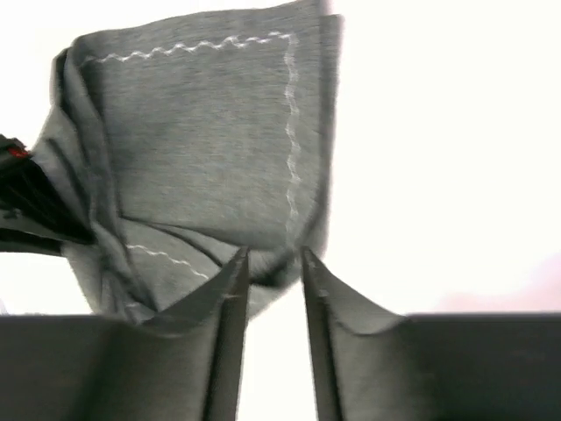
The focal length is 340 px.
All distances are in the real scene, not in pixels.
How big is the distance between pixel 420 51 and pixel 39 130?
1.092 ft

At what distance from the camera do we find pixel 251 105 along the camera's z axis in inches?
9.38

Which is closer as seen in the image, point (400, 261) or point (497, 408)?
point (497, 408)

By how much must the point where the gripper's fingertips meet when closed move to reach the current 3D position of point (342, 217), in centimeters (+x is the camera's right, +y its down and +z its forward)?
(4.3, -1.7, 7.4)

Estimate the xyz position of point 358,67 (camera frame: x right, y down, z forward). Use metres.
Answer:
(0.049, -0.089, 0.209)

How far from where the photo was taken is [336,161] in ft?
0.724

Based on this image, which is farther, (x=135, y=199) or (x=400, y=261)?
(x=135, y=199)

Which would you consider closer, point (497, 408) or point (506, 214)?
point (497, 408)

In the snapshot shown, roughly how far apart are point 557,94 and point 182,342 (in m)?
0.215

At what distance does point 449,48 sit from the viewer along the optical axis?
0.190 metres

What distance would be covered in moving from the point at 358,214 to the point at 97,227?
22.7 cm

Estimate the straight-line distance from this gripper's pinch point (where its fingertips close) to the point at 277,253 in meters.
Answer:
0.094

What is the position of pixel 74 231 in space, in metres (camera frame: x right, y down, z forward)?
(-0.169, 0.016, 0.283)

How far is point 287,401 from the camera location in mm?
253

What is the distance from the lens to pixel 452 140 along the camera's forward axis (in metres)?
0.195

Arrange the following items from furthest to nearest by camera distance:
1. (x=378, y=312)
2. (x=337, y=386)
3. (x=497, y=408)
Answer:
(x=378, y=312), (x=337, y=386), (x=497, y=408)

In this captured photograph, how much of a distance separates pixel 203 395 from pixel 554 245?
0.663 ft

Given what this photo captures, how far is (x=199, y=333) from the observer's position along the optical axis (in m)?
0.068

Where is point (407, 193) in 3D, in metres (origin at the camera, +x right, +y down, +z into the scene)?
(0.078, -0.011, 0.207)

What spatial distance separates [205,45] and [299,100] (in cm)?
8.4

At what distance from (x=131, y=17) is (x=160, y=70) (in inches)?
2.07

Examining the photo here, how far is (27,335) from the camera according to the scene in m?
0.033

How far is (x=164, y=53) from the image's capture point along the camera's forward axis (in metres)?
0.260

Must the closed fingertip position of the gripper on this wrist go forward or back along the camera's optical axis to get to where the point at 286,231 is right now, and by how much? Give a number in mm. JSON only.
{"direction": "forward", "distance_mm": 89}

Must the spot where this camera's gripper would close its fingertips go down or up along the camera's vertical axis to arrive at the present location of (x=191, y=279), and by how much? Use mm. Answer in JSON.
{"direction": "down", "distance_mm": 33}

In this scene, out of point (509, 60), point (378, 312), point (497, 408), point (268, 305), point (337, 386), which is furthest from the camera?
point (268, 305)

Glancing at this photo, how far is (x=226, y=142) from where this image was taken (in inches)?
9.77
